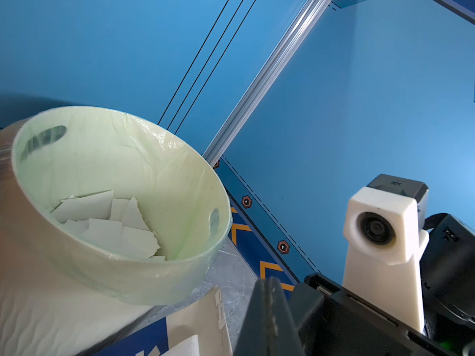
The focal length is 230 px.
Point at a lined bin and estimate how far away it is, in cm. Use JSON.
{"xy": [119, 279], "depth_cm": 20.9}
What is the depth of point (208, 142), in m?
0.84
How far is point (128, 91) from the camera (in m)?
0.49
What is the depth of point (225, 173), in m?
0.87
